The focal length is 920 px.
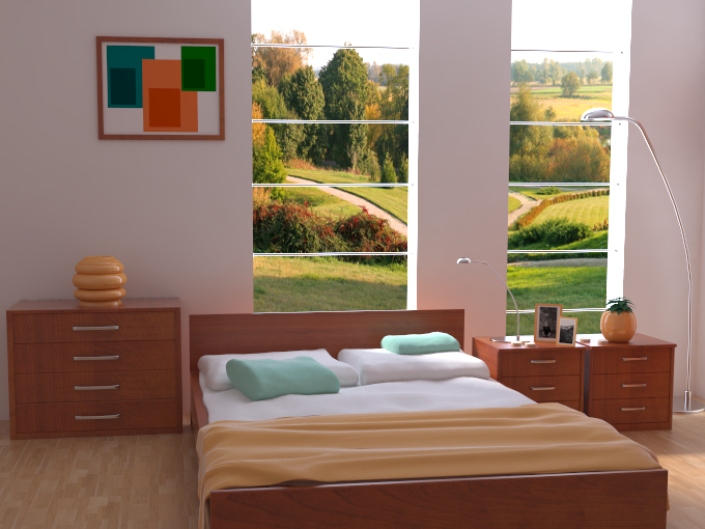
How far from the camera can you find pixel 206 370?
4234mm

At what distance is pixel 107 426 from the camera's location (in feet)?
14.3

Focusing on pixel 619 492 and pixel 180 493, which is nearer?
pixel 619 492

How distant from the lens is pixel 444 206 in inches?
198

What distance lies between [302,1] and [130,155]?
2710 mm

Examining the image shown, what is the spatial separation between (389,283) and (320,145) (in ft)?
3.87

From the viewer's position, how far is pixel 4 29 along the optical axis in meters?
4.50

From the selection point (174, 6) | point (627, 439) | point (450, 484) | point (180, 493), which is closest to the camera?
point (450, 484)

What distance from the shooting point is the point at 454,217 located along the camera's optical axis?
5050 mm

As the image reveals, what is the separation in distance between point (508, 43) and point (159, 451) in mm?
2820

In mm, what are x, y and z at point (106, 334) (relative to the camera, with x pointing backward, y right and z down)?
(-4315, -1174, 334)

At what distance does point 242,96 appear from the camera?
4.77 m

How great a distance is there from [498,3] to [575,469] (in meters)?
2.92

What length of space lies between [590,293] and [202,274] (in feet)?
11.4

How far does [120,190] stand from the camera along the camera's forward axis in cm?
467

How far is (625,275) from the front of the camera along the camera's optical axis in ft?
17.3

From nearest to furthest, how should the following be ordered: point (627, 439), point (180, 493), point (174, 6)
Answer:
point (627, 439) < point (180, 493) < point (174, 6)

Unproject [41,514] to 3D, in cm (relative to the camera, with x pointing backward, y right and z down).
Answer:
(-326, -113, 91)

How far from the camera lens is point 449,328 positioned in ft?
15.8

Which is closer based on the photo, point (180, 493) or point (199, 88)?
point (180, 493)

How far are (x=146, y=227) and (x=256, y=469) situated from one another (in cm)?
225

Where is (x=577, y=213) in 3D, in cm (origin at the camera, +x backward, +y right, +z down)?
(-708, 170, -39)
